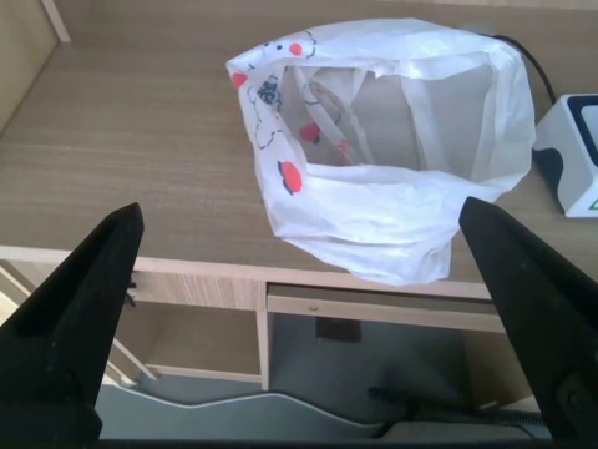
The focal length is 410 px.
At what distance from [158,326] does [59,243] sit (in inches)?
23.30

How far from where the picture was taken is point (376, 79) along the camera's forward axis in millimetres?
510

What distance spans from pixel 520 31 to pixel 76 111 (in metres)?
0.63

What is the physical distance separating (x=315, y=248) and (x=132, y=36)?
1.380 feet

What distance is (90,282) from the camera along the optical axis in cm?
8.8

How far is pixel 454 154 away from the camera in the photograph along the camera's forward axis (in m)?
0.45

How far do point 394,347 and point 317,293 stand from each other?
0.69m

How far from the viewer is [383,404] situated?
0.99 metres

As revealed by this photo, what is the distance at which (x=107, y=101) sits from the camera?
0.47 m

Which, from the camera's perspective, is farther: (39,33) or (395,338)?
(395,338)

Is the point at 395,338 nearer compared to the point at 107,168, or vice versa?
the point at 107,168

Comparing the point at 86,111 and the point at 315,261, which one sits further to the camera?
the point at 86,111

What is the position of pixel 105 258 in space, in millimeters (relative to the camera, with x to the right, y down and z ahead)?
(-48, 8, 96)

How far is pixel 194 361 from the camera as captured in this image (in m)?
0.88

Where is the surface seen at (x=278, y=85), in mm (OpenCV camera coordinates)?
(-25, -158, 467)

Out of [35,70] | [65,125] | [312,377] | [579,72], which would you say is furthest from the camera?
[312,377]

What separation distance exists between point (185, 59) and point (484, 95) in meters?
0.36

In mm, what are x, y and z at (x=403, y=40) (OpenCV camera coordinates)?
(105, -187, 430)

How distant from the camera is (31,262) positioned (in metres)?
0.41

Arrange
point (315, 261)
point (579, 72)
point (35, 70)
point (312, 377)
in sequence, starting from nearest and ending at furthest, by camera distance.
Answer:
point (315, 261), point (35, 70), point (579, 72), point (312, 377)

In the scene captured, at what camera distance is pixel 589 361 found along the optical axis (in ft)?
0.27

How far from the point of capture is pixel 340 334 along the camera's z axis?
105.6cm

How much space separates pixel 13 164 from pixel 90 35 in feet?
0.79
